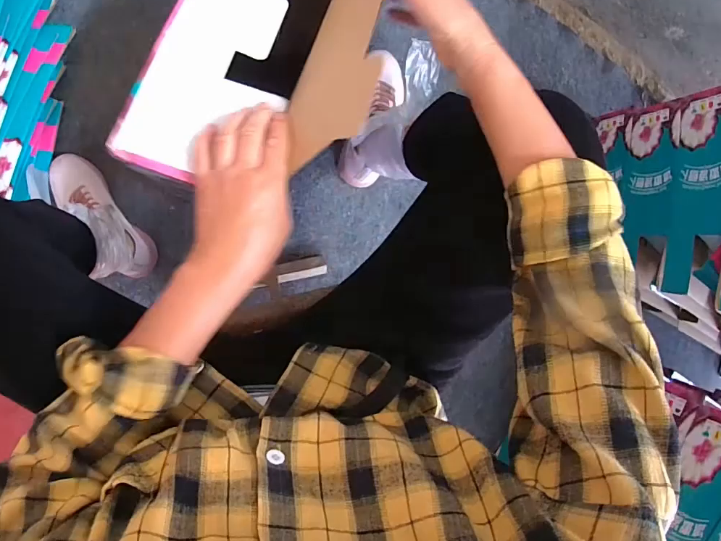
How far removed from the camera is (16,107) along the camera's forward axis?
0.52 meters

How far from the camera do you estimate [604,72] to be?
89.8 centimetres

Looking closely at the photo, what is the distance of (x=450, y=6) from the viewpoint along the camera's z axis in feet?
0.92

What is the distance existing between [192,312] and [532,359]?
0.24m

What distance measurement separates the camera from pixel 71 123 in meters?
0.62

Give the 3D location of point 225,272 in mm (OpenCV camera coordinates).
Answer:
(-98, 3, 314)

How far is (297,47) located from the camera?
0.37 m

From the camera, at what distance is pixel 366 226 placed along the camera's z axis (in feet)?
2.54

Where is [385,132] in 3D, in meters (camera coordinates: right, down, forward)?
(0.039, -0.185, 0.589)

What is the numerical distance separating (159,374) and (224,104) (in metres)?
0.23

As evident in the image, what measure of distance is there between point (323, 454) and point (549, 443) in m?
0.15

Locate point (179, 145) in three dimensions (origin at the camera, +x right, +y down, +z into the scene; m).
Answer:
(-0.151, -0.104, 0.341)

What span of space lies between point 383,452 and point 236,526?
103 mm

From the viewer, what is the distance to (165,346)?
30.0 cm

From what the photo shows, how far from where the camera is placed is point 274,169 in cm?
33.1

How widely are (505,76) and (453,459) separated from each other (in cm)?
26.2

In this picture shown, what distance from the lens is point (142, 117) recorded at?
0.33 meters
